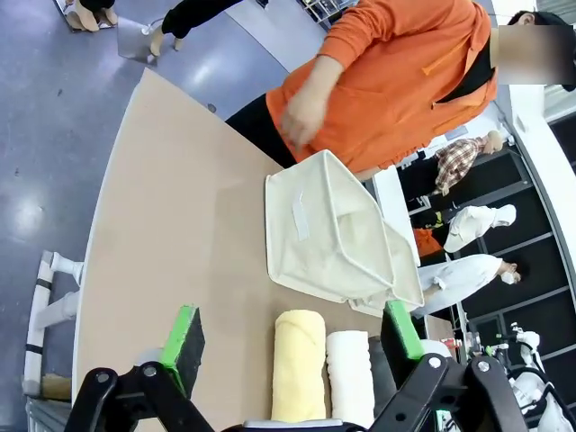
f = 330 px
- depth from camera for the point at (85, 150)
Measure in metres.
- Around 1.156 metres
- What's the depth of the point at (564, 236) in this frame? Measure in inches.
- Around 120.3 inches
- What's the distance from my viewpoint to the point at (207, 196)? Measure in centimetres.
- Around 48.7 centimetres
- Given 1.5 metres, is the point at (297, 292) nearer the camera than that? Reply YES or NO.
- YES
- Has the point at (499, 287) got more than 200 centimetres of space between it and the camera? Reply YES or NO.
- YES
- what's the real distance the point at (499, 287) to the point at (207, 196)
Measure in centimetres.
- Around 500.1 centimetres
